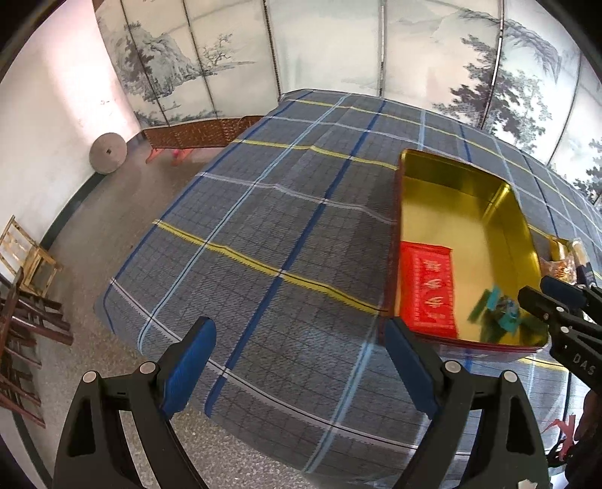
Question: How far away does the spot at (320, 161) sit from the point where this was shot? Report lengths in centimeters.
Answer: 32.6 centimeters

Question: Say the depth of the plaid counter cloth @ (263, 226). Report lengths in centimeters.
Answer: 26.3 centimeters

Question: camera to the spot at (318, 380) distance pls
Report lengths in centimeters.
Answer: 16.8 centimeters

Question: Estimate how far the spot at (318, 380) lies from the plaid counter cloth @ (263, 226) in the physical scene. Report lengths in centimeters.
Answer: 17.5 centimeters

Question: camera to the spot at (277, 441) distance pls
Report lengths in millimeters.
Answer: 141 millimeters

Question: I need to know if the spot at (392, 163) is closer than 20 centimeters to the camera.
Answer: No

